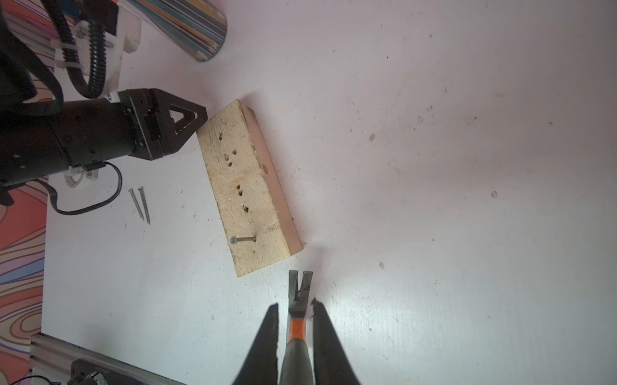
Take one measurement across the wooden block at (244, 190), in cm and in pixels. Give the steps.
True size ≈ 19.9 cm
Endpoints: (217, 114), (270, 263)
Size in pixels = sqrt((270 - 217)^2 + (263 - 114)^2) = 158 px
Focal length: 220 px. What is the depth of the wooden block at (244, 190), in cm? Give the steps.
Depth = focal length * true size / size in pixels = 220 * 19.9 / 158 = 27.7 cm
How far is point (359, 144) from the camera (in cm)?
25.9
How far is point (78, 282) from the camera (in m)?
0.477
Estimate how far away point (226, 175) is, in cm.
28.4
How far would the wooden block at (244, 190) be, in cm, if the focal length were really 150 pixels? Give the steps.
Depth = focal length * true size / size in pixels = 150 * 19.9 / 158 = 18.9 cm
